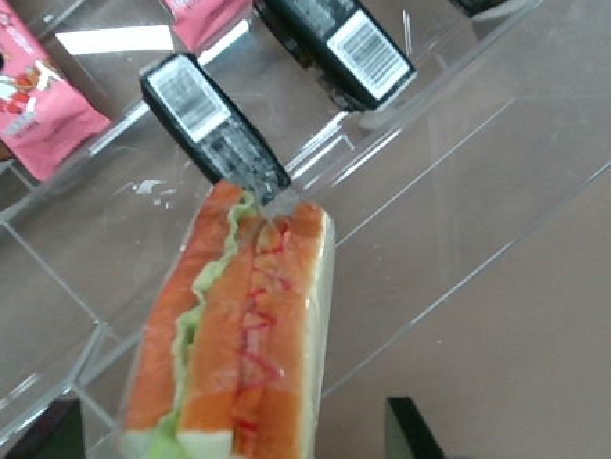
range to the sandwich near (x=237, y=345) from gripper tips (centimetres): 2.2
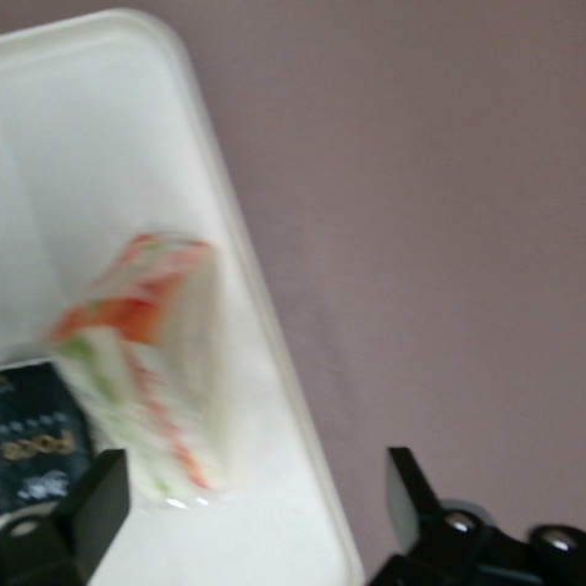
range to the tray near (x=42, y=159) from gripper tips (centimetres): 21.3
